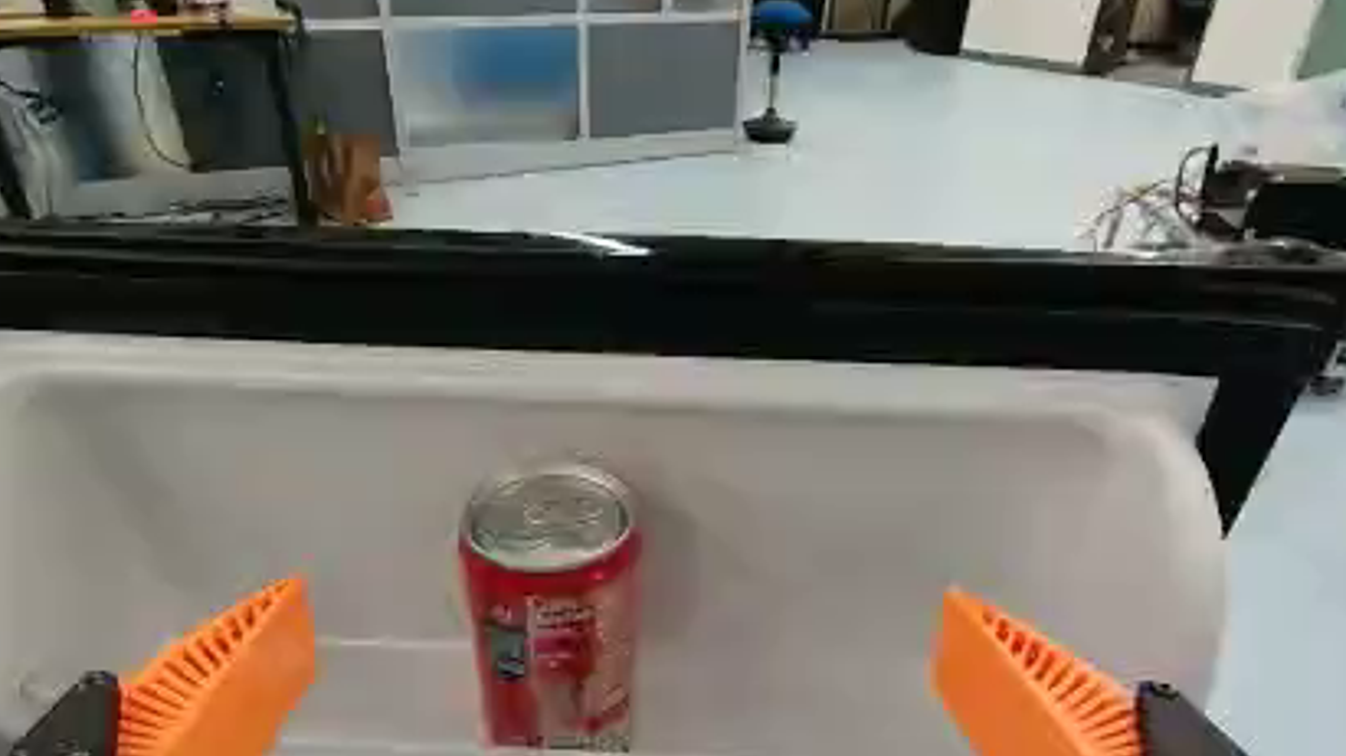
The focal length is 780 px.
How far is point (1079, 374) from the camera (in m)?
0.238
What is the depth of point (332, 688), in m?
0.304
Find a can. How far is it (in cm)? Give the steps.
Location: (548, 544)
Endpoints: (540, 748), (554, 467)
Apparent span = √((554 − 540)² + (748 − 467)²) = 281 px
Real span ≈ 9.1 cm
Distance = focal length × real span / apparent span = 780 × 9.1 / 281 = 25.3 cm
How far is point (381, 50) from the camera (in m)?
3.174
